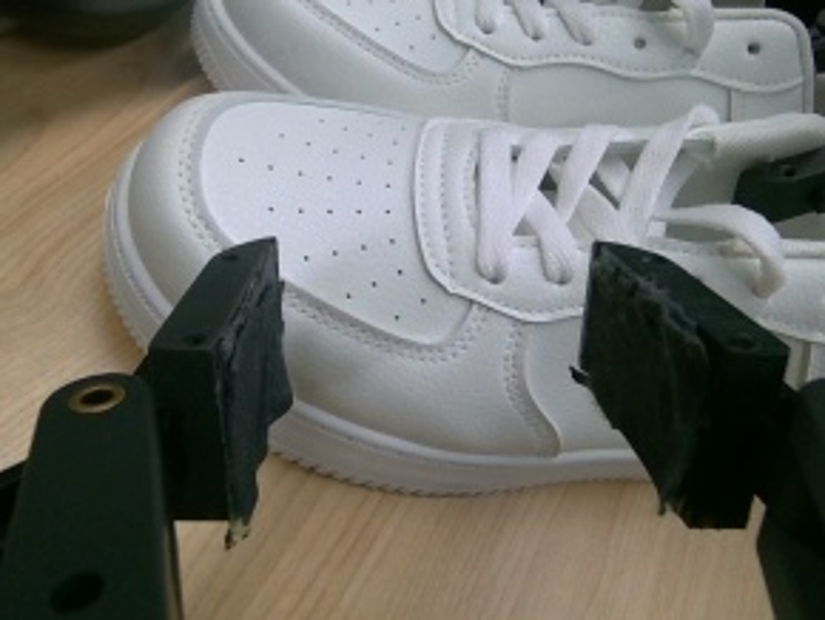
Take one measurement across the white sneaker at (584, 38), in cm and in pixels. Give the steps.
Real span ≈ 20.2 cm
Opposite edges: (194, 15), (808, 52)
Span in pixels = sqrt((808 - 194)^2 + (52 - 15)^2) = 615 px
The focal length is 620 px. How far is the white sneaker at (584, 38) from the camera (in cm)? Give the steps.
Distance from the camera = focal length * real span / span in pixels = 620 * 20.2 / 615 = 20.4 cm
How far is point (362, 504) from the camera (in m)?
0.178
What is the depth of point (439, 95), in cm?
20.1
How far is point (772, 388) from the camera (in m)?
0.070
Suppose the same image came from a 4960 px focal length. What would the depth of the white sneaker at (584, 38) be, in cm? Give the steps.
Distance from the camera = focal length * real span / span in pixels = 4960 * 20.2 / 615 = 162.9 cm
